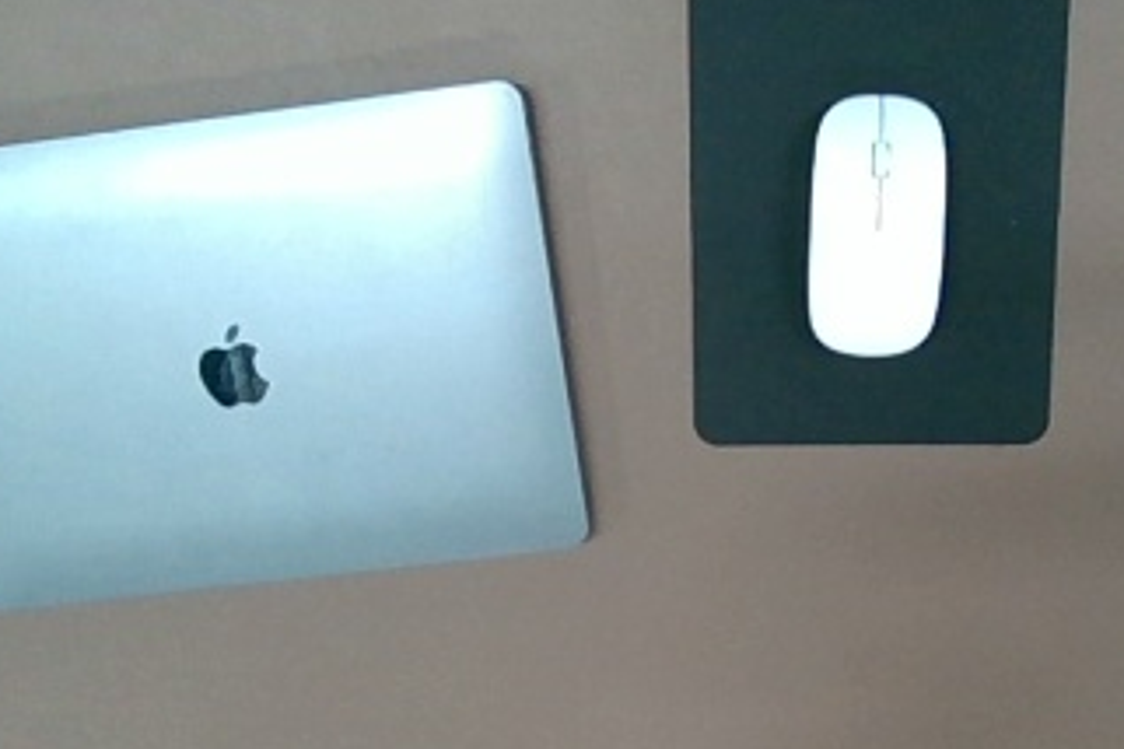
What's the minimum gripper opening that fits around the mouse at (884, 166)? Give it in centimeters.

5.8 cm

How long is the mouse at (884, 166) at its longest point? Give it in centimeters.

11.2 cm

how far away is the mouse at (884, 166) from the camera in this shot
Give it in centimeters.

58.2 cm

